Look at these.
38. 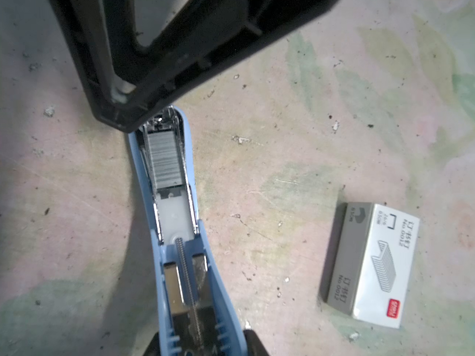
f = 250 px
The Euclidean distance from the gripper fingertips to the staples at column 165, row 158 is 7.0 centimetres.
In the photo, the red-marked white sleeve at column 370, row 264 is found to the right of the gripper.
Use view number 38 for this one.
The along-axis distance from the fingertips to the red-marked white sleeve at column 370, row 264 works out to 3.3 centimetres.
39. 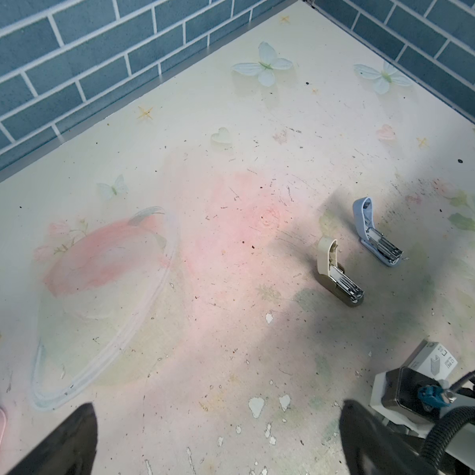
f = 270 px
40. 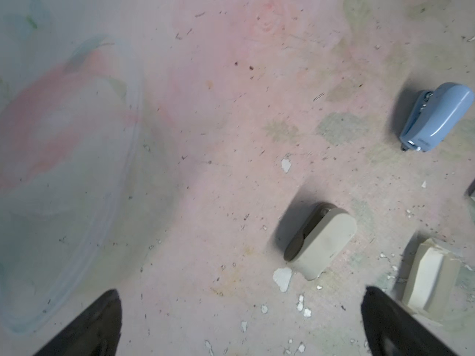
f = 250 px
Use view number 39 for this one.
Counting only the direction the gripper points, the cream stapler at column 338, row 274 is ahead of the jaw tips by 25.3 centimetres.
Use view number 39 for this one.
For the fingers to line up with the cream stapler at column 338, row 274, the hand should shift 17.0 centimetres right.
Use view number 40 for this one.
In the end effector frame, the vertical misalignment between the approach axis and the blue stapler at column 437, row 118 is 1.9 centimetres up.
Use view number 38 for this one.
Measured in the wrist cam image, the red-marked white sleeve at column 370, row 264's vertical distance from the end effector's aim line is 0.6 centimetres up.
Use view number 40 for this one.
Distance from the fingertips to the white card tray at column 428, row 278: 23.6 centimetres.
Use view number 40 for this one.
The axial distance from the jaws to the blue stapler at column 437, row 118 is 14.1 centimetres.
